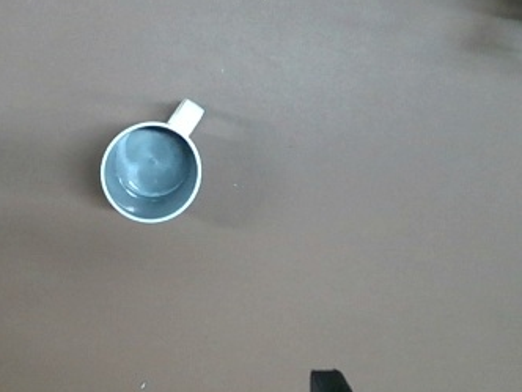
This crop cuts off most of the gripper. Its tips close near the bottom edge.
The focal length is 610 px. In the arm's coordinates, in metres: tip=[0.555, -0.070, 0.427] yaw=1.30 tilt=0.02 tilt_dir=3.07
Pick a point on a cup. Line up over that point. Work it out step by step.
Cup: pixel (150, 166)
Spot straight below the gripper: (159, 180)
Offset right in the picture: about -0.009 m
Offset up in the picture: about 0.013 m
Picture right, in the arm's axes = (cos(yaw), sin(yaw)) = (cos(1.30), sin(1.30)) = (0.267, 0.964)
Picture up, in the arm's axes = (-sin(yaw), cos(yaw)) = (-0.964, 0.267)
Move = offset right * picture right + offset up * picture up = -0.009 * (0.267, 0.964) + 0.013 * (-0.964, 0.267) = (-0.015, -0.005) m
Goal = tip + move = (0.555, -0.070) + (-0.015, -0.005) = (0.540, -0.075) m
Length of the move = sqrt((-0.015)^2 + (-0.005)^2) = 0.016 m
Lined up already (within 0.02 m)? 0.016 < 0.02, so yes
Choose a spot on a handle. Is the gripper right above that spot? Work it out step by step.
Handle: pixel (189, 110)
Spot straight below the gripper: (159, 180)
Offset right in the picture: about 0.028 m
Offset up in the picture: about 0.065 m
Picture right, in the arm's axes = (cos(yaw), sin(yaw)) = (cos(1.30), sin(1.30)) = (0.267, 0.964)
Picture up, in the arm's axes = (-sin(yaw), cos(yaw)) = (-0.964, 0.267)
Move = offset right * picture right + offset up * picture up = 0.028 * (0.267, 0.964) + 0.065 * (-0.964, 0.267) = (-0.055, 0.044) m
Goal = tip + move = (0.555, -0.070) + (-0.055, 0.044) = (0.500, -0.026) m
Length of the move = sqrt((-0.055)^2 + 0.044^2) = 0.070 m
Lined up (within 0.02 m)? 0.070 >= 0.02, so no
